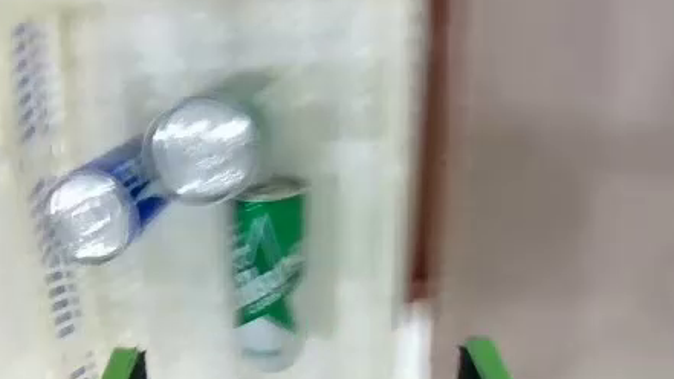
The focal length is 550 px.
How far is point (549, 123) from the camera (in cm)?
36.3
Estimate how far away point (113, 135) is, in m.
0.395
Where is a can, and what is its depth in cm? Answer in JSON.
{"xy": [269, 210], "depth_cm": 35.0}
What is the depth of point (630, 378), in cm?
42.5
